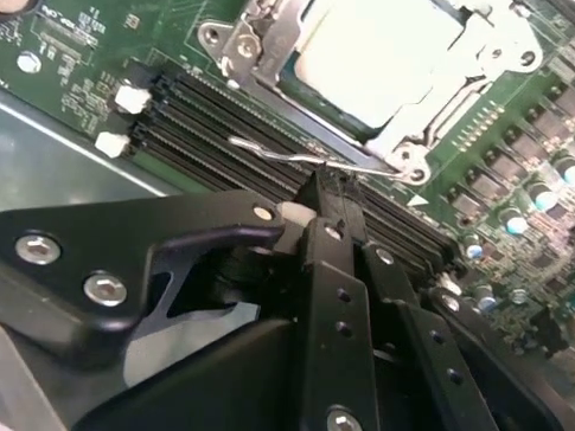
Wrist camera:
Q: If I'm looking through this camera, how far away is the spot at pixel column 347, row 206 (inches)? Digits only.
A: 5.6
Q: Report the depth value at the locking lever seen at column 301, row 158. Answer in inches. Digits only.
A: 7.3
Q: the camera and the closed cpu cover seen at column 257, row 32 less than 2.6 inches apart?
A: no
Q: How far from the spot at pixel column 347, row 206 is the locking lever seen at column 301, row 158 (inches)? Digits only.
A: 1.9
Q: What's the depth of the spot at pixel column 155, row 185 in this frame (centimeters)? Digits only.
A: 19.4
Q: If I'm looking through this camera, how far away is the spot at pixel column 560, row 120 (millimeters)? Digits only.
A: 168
